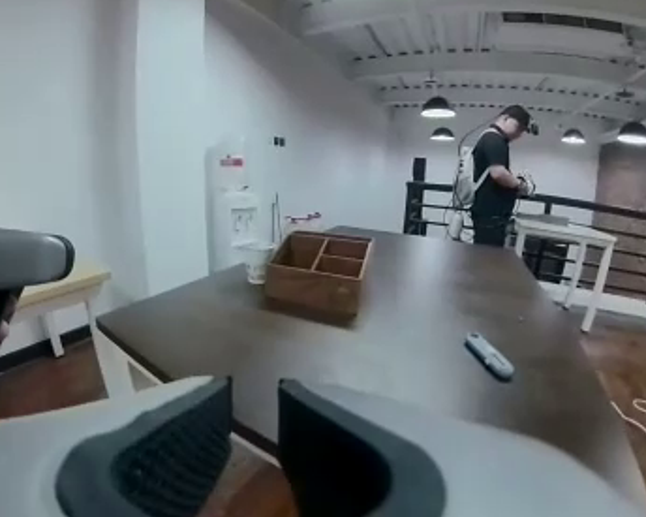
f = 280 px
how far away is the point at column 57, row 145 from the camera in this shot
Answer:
3.5 feet
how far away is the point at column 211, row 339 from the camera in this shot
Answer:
1.4 feet
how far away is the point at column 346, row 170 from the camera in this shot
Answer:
15.1 feet
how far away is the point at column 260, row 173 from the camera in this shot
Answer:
8.9 feet
